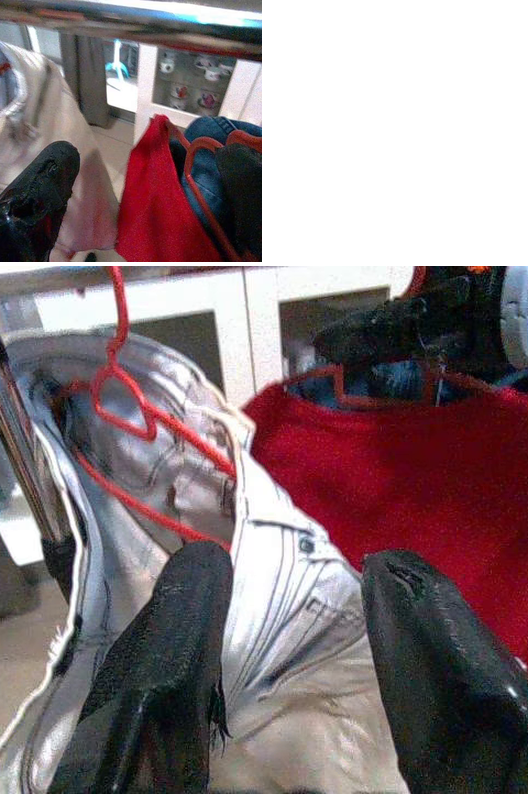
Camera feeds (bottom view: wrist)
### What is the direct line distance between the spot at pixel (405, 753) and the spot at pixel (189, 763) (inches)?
1.5 inches.

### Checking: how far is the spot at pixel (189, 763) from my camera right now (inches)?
2.7 inches.

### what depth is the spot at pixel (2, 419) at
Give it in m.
0.259 metres.

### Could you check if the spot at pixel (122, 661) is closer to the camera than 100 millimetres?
Yes.

